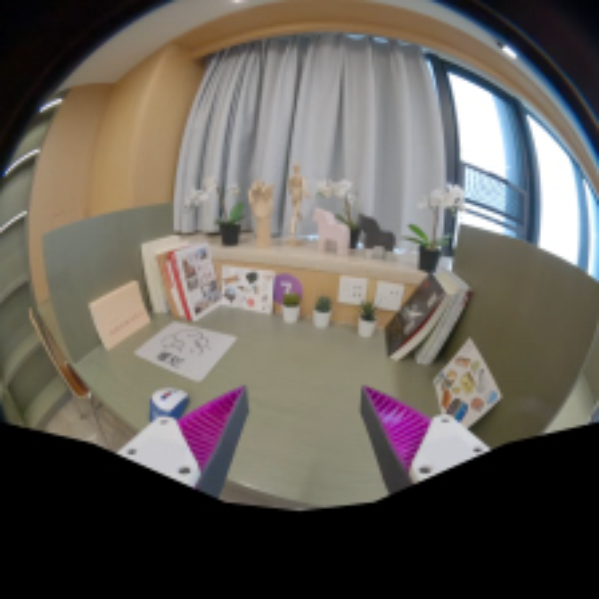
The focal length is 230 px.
Estimate the true distance between pixel x=343, y=287 and pixel x=209, y=343. Answer in mm. Tell me briefly.
=> distance from pixel x=343, y=287 to pixel x=209, y=343 is roughly 444 millimetres
Measure pixel x=183, y=348 to pixel x=373, y=324, straight line. Answer in mm. Tell me briefly.
=> The 3D distance between pixel x=183, y=348 and pixel x=373, y=324 comes to 564 millimetres.
How far does pixel x=183, y=348 lie from the point of view of this shot, in mm? Tell me briefly.
=> The z-distance from the camera to pixel x=183, y=348 is 589 millimetres.
I'd like the distance from the camera to pixel x=373, y=324. Answer in mm. Tell me briefly.
=> Pixel x=373, y=324 lies at roughly 691 millimetres from the camera.
Using depth, how far is pixel x=469, y=397 from pixel x=271, y=252, in mm? Tell me briefly.
=> The distance from pixel x=469, y=397 to pixel x=271, y=252 is 715 millimetres.
Which object has the greater depth, pixel x=469, y=397 or pixel x=343, y=287? Use a full sentence.
=> As for pixel x=469, y=397 and pixel x=343, y=287, the farther away is pixel x=343, y=287.
Please report the distance between the lens and pixel x=271, y=252. Answer in mm. Use a full sentence.
=> The distance between the camera and pixel x=271, y=252 comes out to 781 millimetres.
